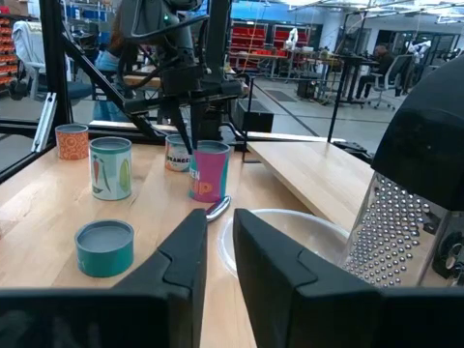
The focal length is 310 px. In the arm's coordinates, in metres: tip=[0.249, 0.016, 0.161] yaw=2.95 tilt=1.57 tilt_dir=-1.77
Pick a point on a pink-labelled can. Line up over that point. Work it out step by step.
Pink-labelled can: pixel (209, 173)
Spot straight below the gripper: below the image
Gap right in the image ≈ 0.022 m
Gap up in the image ≈ 0.357 m
Image right, in the arm's axes = (cos(yaw), sin(yaw)) = (cos(2.95), sin(2.95)) = (-0.982, 0.190)
Image up, in the arm's axes = (-sin(yaw), cos(yaw)) = (-0.190, -0.982)
Move = gap right * image right + gap up * image up = 0.022 * (-0.982, 0.190) + 0.357 * (-0.190, -0.982) = (-0.089, -0.346) m
New position = tip + move = (0.249, 0.016) + (-0.089, -0.346) = (0.160, -0.330) m
Length of the move = sqrt((-0.089)^2 + (-0.346)^2) = 0.357 m
Lined up before moving (within 0.02 m)? 0.357 >= 0.02, so no
